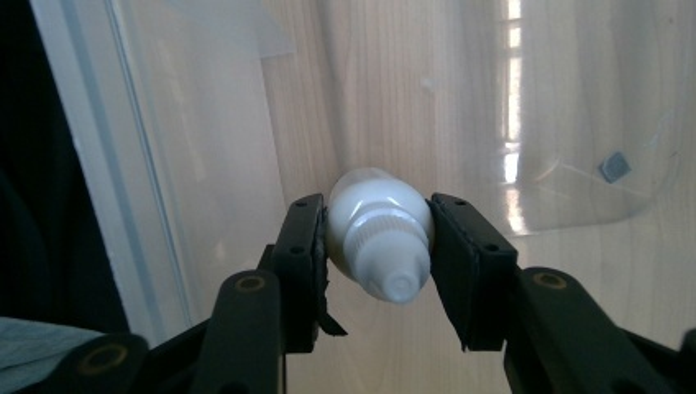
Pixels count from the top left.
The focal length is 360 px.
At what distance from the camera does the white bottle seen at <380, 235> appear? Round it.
Approximately 0.08 meters

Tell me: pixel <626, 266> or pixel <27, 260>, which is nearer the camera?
Pixel <626, 266>

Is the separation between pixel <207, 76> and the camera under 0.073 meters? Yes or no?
No

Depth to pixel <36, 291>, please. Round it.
Approximately 0.23 meters

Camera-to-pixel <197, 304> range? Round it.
Approximately 0.18 meters

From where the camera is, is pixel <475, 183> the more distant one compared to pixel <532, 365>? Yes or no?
Yes

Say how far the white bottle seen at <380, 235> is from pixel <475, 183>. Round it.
Approximately 0.09 meters

